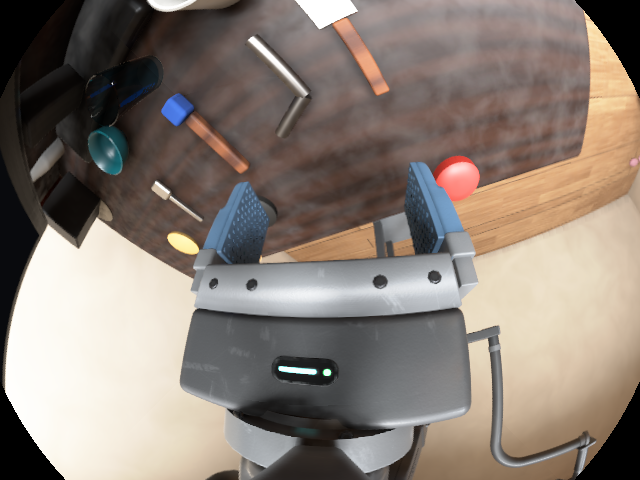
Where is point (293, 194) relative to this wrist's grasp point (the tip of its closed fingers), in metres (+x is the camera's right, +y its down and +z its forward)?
(-0.045, -0.037, 0.172)

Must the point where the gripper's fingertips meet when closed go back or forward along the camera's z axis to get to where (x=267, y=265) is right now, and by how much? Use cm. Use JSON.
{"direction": "back", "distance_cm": 5.4}

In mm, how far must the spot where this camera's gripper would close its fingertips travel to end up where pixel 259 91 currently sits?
150

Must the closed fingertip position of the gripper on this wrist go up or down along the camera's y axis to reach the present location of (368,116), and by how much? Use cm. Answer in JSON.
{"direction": "up", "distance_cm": 10.3}

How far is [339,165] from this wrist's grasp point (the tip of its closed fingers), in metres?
0.142

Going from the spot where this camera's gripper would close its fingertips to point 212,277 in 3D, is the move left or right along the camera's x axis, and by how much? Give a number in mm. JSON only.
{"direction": "left", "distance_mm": 49}

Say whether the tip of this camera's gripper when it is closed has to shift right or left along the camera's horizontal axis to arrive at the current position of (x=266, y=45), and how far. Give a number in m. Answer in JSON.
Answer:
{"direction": "left", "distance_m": 0.054}

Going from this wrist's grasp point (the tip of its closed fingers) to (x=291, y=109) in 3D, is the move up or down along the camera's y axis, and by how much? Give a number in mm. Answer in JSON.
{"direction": "up", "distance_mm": 101}

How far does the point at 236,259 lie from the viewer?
0.345 feet

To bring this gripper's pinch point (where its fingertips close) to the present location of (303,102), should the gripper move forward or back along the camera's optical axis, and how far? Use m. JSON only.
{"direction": "forward", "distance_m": 0.046}

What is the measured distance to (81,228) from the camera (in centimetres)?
24.8

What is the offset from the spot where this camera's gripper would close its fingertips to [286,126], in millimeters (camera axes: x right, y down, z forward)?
(-41, -89, 68)

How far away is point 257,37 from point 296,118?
0.312ft

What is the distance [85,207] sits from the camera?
0.260m

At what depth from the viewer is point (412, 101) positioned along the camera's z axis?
0.173 m

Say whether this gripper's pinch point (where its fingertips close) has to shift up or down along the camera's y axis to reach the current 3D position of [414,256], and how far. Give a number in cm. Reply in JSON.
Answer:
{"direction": "down", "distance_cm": 3.5}

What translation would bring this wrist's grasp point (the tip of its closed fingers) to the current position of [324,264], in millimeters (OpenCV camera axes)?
(-5, 37, -58)

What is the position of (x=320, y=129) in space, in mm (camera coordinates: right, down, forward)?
(1, -123, 213)

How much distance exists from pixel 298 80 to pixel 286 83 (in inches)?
0.46
